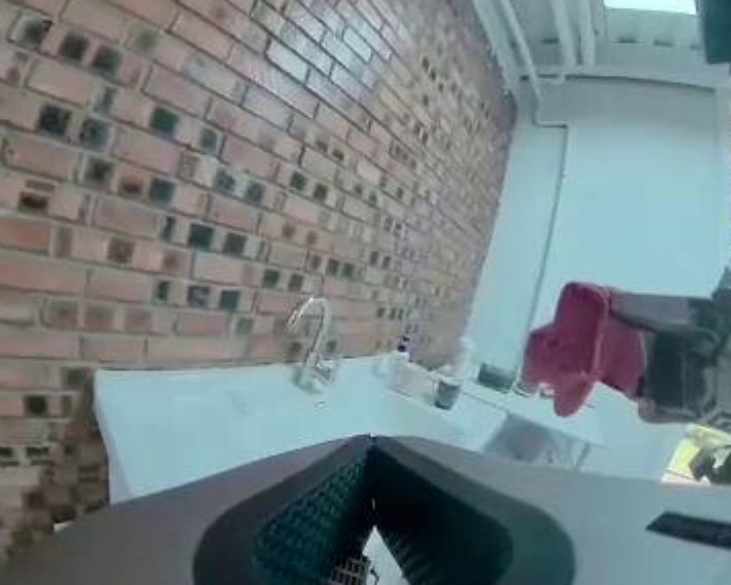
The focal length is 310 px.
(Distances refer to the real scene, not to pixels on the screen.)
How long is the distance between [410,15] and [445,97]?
1.194 ft

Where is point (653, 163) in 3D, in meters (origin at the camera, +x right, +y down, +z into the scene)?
(1.729, -0.763, 1.351)

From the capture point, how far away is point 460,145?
1295 millimetres

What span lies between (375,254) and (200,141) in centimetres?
63.8

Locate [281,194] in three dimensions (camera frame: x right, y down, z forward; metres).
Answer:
(-0.196, -0.225, 0.685)

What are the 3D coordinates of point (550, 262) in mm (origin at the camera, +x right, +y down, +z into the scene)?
(1119, -175, 1690)

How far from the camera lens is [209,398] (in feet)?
1.989

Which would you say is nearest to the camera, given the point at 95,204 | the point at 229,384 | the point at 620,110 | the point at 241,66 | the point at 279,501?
the point at 279,501

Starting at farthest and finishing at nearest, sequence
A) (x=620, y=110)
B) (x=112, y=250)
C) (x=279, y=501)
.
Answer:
1. (x=620, y=110)
2. (x=112, y=250)
3. (x=279, y=501)

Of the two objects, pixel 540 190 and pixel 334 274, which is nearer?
pixel 334 274

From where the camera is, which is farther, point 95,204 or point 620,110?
point 620,110

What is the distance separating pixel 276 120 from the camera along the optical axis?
61.5 cm

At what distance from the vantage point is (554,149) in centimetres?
171.2

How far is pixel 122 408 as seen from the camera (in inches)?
17.83

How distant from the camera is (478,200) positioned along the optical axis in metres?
1.612

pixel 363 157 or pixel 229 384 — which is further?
pixel 363 157

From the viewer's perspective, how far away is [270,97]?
58.6 centimetres

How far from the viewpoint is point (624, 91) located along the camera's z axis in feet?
4.701

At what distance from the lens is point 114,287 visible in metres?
0.469

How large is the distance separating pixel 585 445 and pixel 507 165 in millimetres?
1722

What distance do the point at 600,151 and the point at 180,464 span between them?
2.385m

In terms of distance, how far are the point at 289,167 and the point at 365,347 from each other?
68.6cm

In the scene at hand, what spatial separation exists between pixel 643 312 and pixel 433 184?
1.077m
